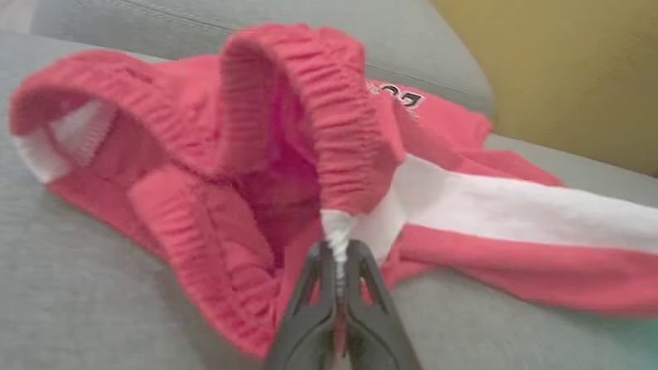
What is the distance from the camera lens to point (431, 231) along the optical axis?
18.6 cm

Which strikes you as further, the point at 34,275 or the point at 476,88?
the point at 476,88

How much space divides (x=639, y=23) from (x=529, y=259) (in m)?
0.460

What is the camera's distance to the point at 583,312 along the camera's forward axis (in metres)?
0.205

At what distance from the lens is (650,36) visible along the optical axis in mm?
476

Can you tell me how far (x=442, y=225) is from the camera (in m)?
0.190

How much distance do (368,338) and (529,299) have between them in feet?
0.508

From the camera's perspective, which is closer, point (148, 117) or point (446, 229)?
point (148, 117)

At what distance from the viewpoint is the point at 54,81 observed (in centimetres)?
12.7

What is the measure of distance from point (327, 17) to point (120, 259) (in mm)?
400

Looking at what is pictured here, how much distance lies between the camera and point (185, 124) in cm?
13.0

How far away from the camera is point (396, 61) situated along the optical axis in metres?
0.491

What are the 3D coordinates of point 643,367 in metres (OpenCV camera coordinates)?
(0.160, 0.092, 0.191)

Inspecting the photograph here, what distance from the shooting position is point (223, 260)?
0.126m

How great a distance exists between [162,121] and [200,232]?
1.46 inches

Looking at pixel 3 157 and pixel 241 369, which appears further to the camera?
pixel 3 157

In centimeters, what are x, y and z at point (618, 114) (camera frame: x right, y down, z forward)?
(39.2, -9.5, 54.0)
